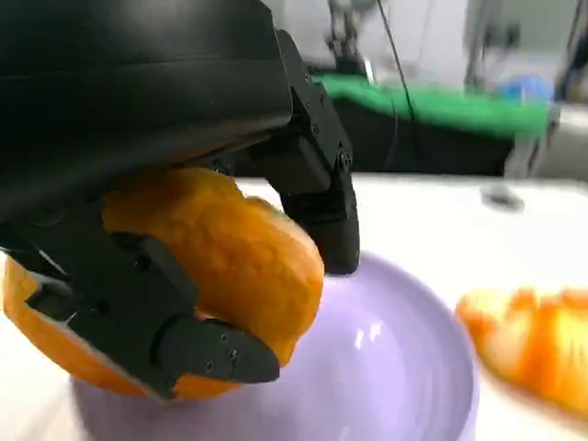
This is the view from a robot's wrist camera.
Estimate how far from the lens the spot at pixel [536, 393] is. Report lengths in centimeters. ~18.5 centimeters.
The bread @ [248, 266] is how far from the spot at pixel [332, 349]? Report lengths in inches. ~4.7 inches.
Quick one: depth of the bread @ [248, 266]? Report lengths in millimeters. ~108 millimeters.
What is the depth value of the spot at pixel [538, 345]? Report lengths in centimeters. ~18.6 centimeters.
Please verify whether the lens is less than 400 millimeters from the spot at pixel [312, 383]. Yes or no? Yes.
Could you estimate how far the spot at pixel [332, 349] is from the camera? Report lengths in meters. ~0.205 meters.
